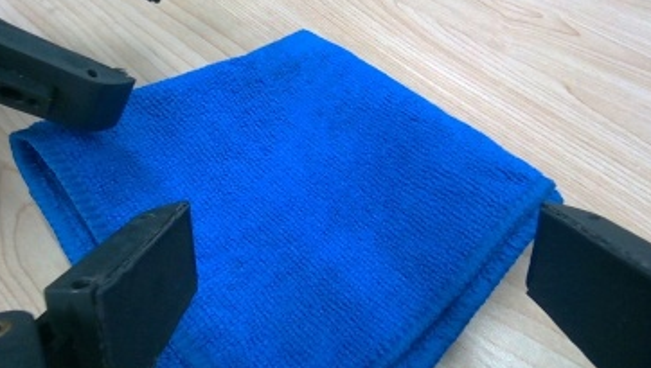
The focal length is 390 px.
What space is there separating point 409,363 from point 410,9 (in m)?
0.215

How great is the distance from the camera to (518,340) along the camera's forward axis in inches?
5.11

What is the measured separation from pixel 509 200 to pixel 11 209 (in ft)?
0.649

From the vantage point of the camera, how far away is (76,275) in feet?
0.203

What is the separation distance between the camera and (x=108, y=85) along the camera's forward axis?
5.51 inches

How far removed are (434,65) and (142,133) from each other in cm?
15.3

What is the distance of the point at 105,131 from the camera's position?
0.504ft

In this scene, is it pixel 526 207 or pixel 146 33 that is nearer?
pixel 526 207

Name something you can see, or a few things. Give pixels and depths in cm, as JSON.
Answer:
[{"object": "cloth", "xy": [308, 184], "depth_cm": 15.1}]

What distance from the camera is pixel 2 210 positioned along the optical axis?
164 mm

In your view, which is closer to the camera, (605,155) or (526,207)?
(526,207)

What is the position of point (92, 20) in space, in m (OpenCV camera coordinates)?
(-0.147, -0.103, 0.248)

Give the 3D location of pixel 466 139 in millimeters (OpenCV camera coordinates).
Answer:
(54, -17, 149)

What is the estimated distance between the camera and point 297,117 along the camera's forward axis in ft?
0.554

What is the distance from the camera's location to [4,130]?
0.192 meters

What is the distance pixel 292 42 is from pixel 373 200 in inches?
3.79

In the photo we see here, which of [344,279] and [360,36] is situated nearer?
[344,279]

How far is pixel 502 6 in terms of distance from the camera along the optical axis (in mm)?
253
